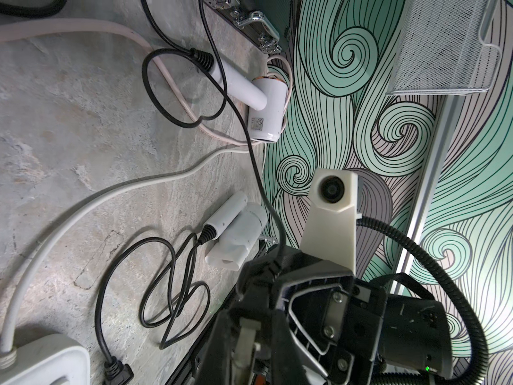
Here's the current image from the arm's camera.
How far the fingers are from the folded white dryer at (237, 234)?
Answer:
About 30.9 cm from the folded white dryer at (237, 234).
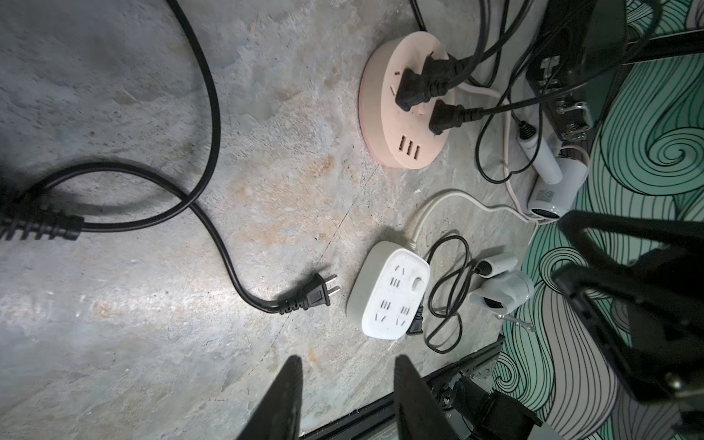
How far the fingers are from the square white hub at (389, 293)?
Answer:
About 17.8 cm from the square white hub at (389, 293).
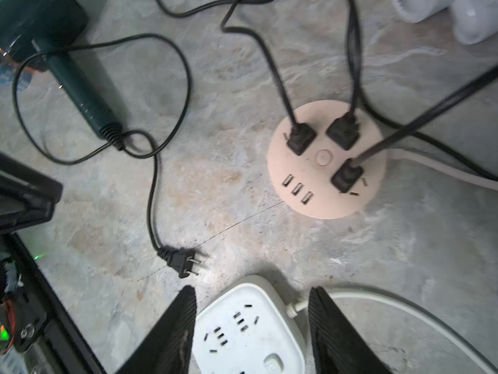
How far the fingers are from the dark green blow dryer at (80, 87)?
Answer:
About 34.1 cm from the dark green blow dryer at (80, 87).
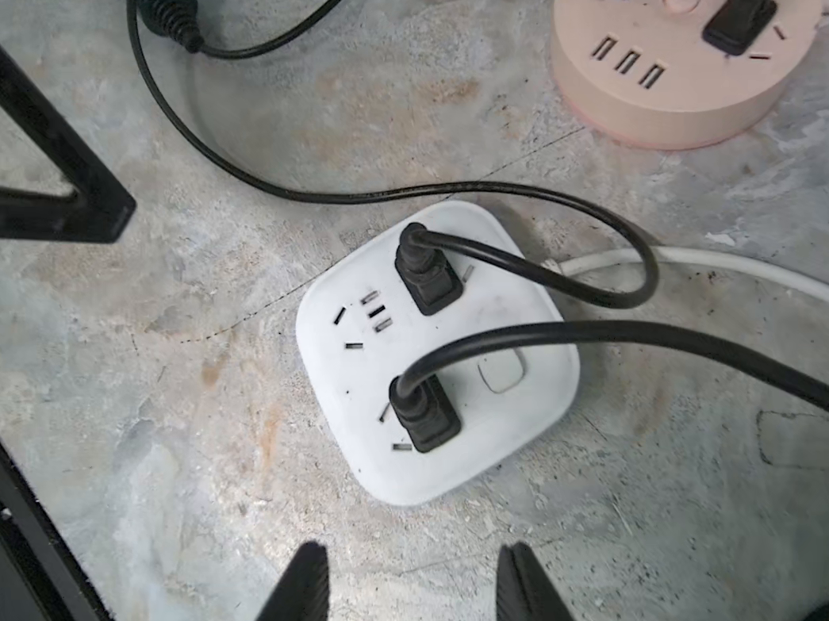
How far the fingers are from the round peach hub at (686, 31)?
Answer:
About 23.2 cm from the round peach hub at (686, 31).
